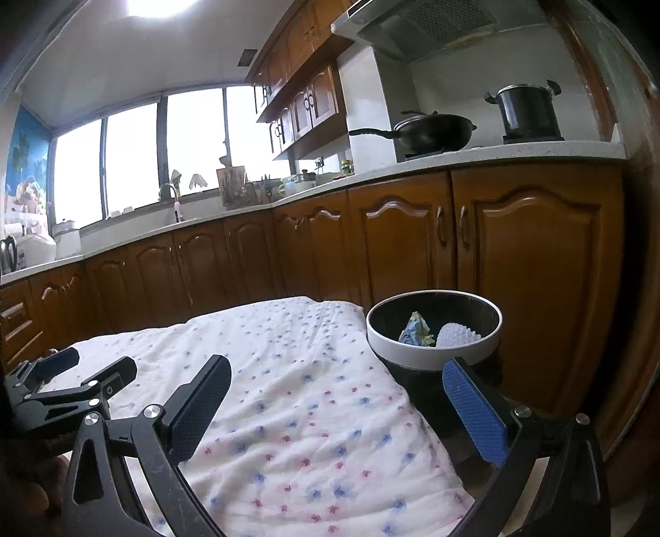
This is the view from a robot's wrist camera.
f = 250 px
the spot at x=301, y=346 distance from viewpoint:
0.366 meters.
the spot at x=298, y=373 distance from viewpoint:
0.293 meters.
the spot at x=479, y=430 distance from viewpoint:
0.070 meters.
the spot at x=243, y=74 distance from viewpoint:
1.779 meters.
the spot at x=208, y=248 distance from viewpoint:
1.490 meters.
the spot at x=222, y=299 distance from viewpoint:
1.588 meters.
